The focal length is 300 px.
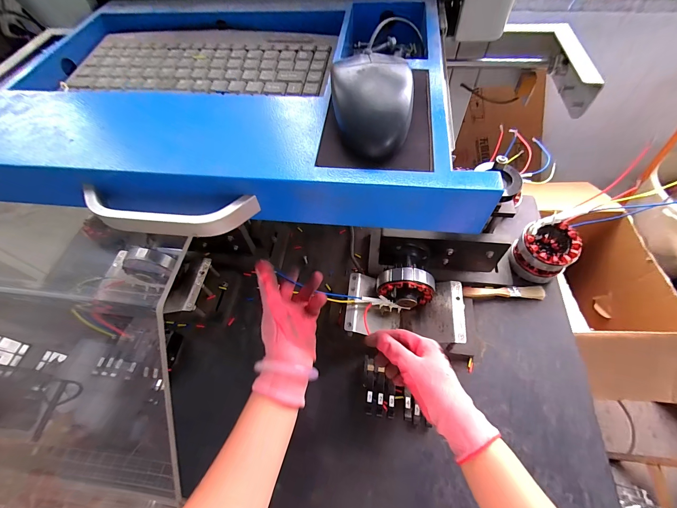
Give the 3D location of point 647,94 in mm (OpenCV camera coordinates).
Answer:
(1049, -541, 1011)

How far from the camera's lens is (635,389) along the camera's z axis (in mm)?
808

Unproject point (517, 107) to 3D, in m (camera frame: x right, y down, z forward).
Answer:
(0.679, -0.557, 1.133)

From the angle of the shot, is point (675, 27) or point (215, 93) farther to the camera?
point (675, 27)

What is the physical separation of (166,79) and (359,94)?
23.8 cm

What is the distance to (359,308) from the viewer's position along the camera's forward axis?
48.0 cm

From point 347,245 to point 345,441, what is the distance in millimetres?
340

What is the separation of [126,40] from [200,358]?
0.468 metres

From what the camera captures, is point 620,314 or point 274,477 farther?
point 620,314

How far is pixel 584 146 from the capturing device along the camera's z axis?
116.2 cm

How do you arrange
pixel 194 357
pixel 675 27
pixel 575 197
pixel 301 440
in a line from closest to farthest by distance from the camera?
pixel 301 440
pixel 194 357
pixel 675 27
pixel 575 197

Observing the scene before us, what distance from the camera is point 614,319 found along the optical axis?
39.15 inches

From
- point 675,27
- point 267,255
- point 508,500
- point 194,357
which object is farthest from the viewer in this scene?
point 675,27

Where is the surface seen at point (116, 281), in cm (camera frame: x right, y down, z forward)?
(-38.3, 4.7, 51.4)

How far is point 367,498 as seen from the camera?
1.307 ft

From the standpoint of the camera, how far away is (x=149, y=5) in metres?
0.366

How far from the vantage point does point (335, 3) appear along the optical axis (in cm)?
34.0

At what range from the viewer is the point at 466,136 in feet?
4.062

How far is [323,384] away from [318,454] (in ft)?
0.312

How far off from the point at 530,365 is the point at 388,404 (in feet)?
0.783

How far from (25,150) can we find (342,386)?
45.8 centimetres

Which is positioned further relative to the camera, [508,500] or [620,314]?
[620,314]

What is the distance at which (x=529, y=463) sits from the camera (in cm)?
41.0
